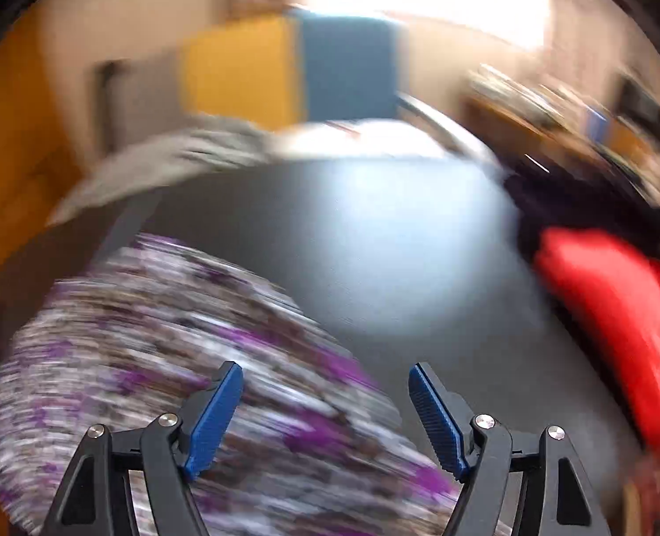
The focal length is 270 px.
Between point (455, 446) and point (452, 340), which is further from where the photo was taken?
point (452, 340)

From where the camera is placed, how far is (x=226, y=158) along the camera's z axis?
662mm

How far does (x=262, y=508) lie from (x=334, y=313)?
0.475 feet

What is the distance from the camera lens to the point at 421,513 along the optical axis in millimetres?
98

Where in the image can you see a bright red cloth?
(606,307)

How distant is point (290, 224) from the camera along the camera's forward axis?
276 millimetres

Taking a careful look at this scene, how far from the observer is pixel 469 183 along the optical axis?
1.114 ft

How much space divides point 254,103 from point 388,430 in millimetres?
950

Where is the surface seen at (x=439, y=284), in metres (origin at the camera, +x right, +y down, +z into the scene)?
(0.093, 0.012, 0.216)

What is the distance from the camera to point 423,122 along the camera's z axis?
26.68 inches

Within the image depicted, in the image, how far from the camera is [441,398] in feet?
0.261

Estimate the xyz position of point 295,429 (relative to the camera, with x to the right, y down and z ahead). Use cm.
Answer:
(-2.0, 9.5, 13.9)

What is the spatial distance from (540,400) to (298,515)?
0.181 metres

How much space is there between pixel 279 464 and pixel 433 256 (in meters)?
0.210

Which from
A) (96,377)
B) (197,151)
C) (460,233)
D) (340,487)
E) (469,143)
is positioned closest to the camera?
(340,487)

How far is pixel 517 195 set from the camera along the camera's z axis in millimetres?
316

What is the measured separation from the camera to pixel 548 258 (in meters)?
0.213

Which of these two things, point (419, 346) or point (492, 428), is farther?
point (419, 346)
